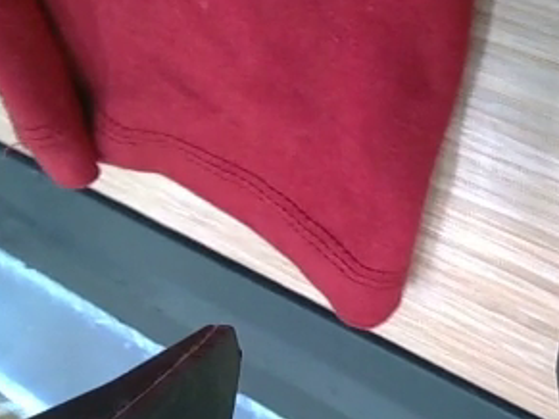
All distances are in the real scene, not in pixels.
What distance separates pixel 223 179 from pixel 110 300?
0.19 m

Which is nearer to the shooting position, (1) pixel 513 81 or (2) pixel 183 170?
(1) pixel 513 81

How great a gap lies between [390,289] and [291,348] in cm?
10.3

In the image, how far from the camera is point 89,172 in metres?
0.24

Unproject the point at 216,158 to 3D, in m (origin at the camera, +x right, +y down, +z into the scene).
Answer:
(-0.017, -0.014, 0.216)

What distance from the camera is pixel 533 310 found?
0.18 meters

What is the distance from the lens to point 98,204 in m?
0.32

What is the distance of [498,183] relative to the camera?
0.16m

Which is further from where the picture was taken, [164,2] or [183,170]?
[183,170]

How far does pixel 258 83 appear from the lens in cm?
18.3

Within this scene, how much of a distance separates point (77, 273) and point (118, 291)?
1.26 inches

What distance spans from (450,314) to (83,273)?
226 millimetres

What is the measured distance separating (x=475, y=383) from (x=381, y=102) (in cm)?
11.1

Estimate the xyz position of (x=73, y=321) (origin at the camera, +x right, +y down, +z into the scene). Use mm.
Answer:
(-117, 66, 461)

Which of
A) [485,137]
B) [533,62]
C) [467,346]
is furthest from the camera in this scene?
[467,346]

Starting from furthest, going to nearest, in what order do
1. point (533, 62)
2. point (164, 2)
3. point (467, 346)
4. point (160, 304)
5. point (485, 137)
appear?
point (160, 304) → point (467, 346) → point (164, 2) → point (485, 137) → point (533, 62)

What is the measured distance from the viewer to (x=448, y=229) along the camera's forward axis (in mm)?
183

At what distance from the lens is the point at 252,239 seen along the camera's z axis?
0.26 meters

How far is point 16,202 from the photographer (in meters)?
0.38

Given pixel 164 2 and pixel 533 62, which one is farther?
pixel 164 2

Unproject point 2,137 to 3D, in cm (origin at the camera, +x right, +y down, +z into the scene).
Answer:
(-11.2, -2.9, 33.5)

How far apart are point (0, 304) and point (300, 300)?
353 mm

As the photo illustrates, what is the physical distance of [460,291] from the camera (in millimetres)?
198
